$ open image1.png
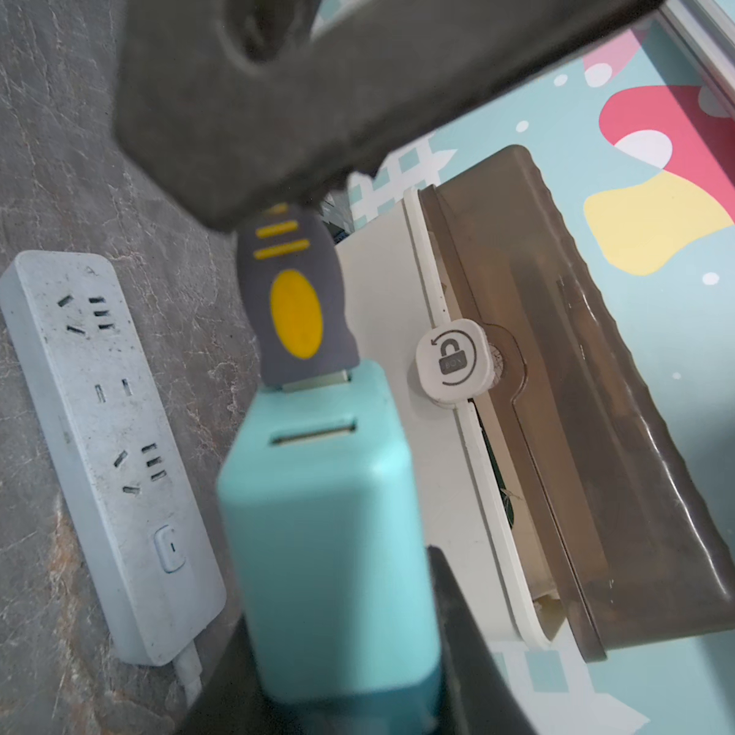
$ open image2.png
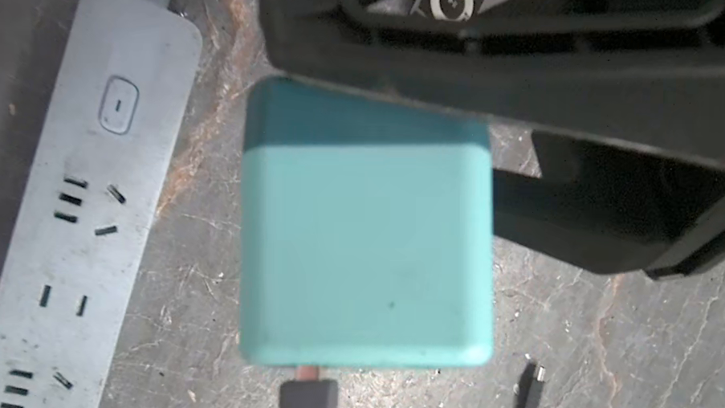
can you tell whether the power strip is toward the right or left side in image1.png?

Left

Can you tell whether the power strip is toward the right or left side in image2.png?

Left

